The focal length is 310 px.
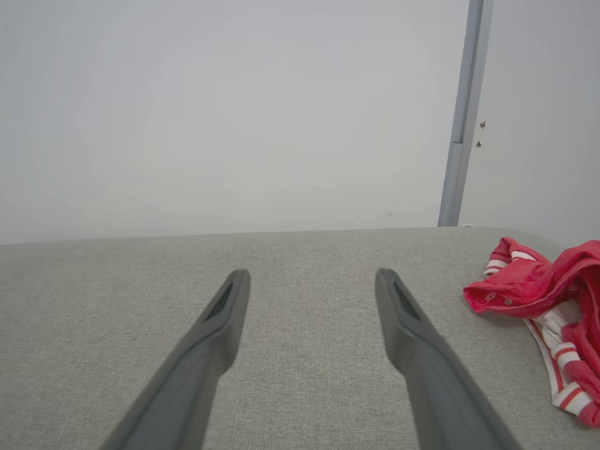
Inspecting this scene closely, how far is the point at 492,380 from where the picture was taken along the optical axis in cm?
21.9

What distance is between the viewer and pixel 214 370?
0.256ft

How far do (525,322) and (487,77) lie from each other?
0.512 m

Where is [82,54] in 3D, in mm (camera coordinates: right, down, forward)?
(-376, -297, 526)

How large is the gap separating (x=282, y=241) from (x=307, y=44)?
1.123 ft

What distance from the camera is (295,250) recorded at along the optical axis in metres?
0.408

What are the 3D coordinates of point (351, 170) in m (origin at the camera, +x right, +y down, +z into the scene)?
(0.105, -0.108, 0.613)

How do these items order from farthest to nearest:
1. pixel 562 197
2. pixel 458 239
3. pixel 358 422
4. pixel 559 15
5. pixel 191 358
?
pixel 562 197, pixel 559 15, pixel 458 239, pixel 358 422, pixel 191 358

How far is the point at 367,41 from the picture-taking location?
20.23 inches

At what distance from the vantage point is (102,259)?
0.425m

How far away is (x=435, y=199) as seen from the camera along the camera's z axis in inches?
24.96

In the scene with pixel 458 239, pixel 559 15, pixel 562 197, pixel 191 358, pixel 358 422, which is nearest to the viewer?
pixel 191 358

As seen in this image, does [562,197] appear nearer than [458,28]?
No

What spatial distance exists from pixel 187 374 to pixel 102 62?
0.648 metres

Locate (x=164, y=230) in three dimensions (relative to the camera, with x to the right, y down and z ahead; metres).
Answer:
(-0.297, 0.014, 0.682)

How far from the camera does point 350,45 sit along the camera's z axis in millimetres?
516

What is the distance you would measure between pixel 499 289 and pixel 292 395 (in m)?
0.193

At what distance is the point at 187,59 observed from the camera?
0.532m

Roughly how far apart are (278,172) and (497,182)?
48.4 cm

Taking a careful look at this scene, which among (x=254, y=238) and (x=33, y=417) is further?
(x=254, y=238)

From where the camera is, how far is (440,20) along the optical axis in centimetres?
49.8

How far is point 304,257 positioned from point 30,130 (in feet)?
2.013

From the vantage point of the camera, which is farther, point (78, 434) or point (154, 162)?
point (154, 162)
